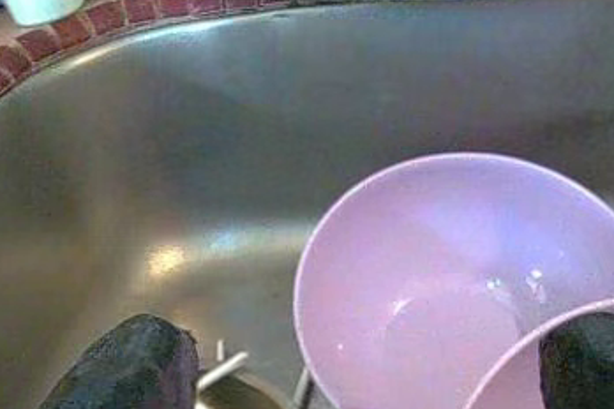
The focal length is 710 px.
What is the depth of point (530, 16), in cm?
32.4
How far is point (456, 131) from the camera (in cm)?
36.4
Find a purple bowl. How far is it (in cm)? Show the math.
Location: (449, 252)
Edges: (318, 385), (575, 184)
Size in pixels = √((575 − 318)² + (385 − 184)²) = 326 px
Real size ≈ 13.9 cm
Depth = focal length × real size ÷ size in pixels = 710 × 13.9 ÷ 326 = 30.3 cm
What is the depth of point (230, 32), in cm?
35.9
